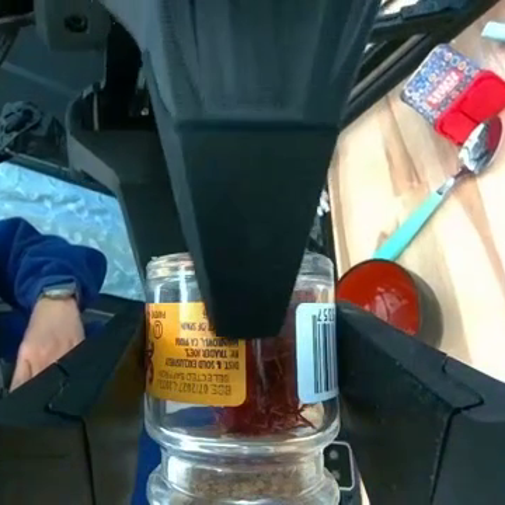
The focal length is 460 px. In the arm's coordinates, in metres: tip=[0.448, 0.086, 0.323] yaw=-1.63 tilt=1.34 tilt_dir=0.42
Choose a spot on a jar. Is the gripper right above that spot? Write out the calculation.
Jar: at (240, 393)
Where the gripper would land: right of the picture
Gap right in the picture ~ 0.014 m (measured in the arm's xy plane; from this camera angle, the point appears left of the landing spot)
Gap up in the picture ~ -0.023 m
Picture right, in the arm's axes = (cos(yaw), sin(yaw)) = (cos(-1.63), sin(-1.63)) = (-0.059, -0.998)
Picture up, in the arm's axes = (-sin(yaw), cos(yaw)) = (0.998, -0.059)
Move = gap right * picture right + gap up * picture up = 0.014 * (-0.059, -0.998) + (-0.023) * (0.998, -0.059) = (-0.024, -0.013) m
Goal = tip + move = (0.448, 0.086) + (-0.024, -0.013) = (0.424, 0.073) m
Distance to move = sqrt((-0.024)**2 + (-0.013)**2) = 0.027 m
Lined up (within 0.02 m)? 0.027 >= 0.02, so no
